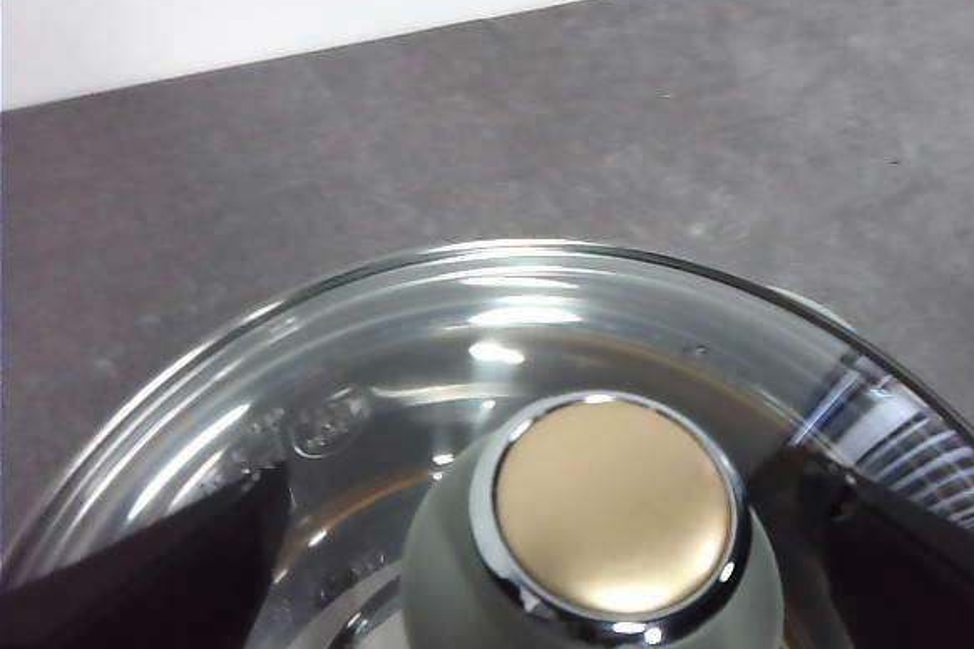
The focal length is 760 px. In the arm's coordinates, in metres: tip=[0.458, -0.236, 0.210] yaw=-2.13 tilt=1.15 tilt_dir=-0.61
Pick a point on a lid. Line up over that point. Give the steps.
Lid: at (362, 378)
Where the gripper would land: (547, 482)
Gap right in the picture ≈ -0.049 m
Gap up in the picture ≈ 0.071 m
Picture right, in the arm's axes = (cos(yaw), sin(yaw)) = (cos(-2.13), sin(-2.13)) = (-0.531, -0.848)
Picture up, in the arm's axes = (-sin(yaw), cos(yaw)) = (0.848, -0.531)
Move = gap right × picture right + gap up × picture up = -0.049 × (-0.531, -0.848) + 0.071 × (0.848, -0.531) = (0.086, 0.004) m
Target = tip + move = (0.458, -0.236) + (0.086, 0.004) = (0.544, -0.232) m
Length of the move = √(0.086² + 0.004²) = 0.086 m
Lined up to begin with (within 0.02 m)? 0.086 ≥ 0.02, so no
